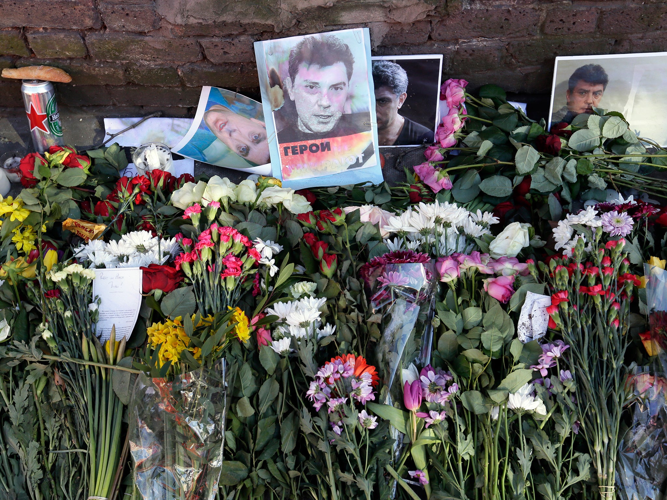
the red brick @ column 141, row 48-the handwritten note @ column 117, row 300 closer to camera - the handwritten note
point column 159, row 383 range from camera - 0.98 m
depth reading for the heineken can @ column 42, row 114 - 1.42 m
point column 415, row 396-to-point column 124, row 108 depth gap - 0.56 m
